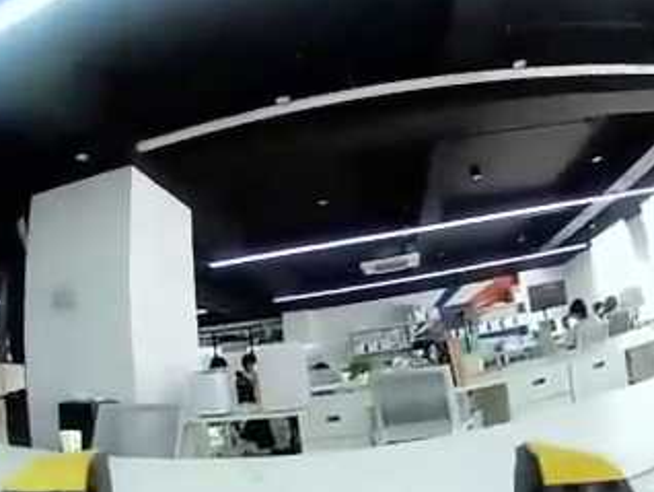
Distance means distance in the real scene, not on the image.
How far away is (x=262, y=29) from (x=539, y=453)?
8.748ft

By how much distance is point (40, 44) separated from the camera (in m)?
1.959

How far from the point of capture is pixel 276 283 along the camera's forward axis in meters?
5.137

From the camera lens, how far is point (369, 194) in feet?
14.186

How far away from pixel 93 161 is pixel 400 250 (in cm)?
340.5

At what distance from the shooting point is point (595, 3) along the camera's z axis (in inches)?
89.46

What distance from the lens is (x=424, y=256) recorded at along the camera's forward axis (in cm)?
521.1

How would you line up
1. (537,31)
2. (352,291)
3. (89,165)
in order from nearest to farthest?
(537,31)
(89,165)
(352,291)

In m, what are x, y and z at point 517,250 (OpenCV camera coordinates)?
(2.410, 0.044, 5.137)

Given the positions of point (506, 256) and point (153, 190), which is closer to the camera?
point (153, 190)

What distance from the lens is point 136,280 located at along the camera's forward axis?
2828 millimetres

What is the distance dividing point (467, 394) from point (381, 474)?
1.653 metres

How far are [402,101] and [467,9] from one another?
90.6 cm

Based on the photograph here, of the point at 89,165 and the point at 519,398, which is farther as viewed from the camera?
the point at 89,165

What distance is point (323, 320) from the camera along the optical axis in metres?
5.073

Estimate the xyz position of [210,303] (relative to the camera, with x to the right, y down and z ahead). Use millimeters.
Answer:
(-1380, 684, 5019)

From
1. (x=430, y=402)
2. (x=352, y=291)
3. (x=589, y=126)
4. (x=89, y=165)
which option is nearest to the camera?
(x=430, y=402)

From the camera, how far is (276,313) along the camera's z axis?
5.151 meters

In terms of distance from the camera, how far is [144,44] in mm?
2232

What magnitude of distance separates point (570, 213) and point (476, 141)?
7.345 ft

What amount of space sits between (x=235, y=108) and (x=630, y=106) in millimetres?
3535

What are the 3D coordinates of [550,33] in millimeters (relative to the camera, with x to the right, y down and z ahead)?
(1631, -1534, 2583)

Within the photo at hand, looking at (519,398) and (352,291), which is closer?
(519,398)
